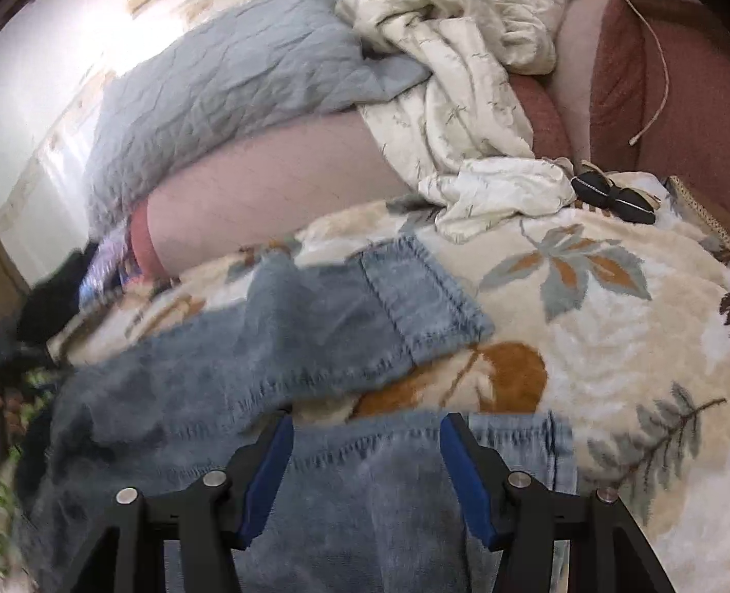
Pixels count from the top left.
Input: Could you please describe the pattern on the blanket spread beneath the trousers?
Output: It has a print of leaves.
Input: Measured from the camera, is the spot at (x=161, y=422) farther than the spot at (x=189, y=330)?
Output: No.
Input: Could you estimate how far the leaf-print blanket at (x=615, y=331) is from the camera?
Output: 17.5 cm.
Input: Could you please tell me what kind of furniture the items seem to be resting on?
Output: They seem to be resting on a bed or sofa covered with a soft blanket.
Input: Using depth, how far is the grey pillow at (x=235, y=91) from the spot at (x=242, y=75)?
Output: 2.4 cm.
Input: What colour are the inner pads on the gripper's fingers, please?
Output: The inner pads on the gripper's fingers are blue.
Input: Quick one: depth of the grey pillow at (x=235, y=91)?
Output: 34.2 cm.
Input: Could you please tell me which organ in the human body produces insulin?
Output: The pancreas
